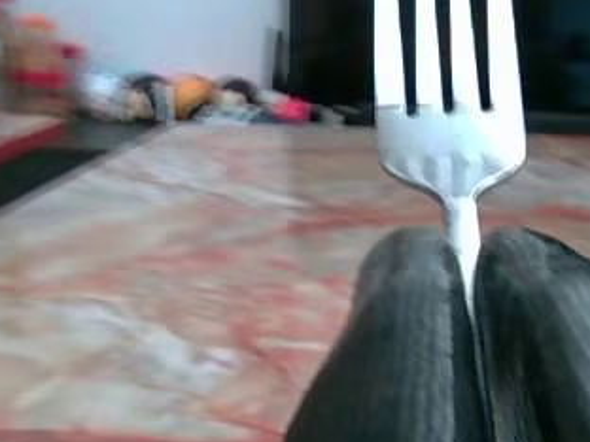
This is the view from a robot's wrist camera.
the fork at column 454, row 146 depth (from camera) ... 4.7 inches
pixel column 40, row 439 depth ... 12.6 inches
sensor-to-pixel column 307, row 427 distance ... 2.7 inches
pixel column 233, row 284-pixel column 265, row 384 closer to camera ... pixel column 265, row 384
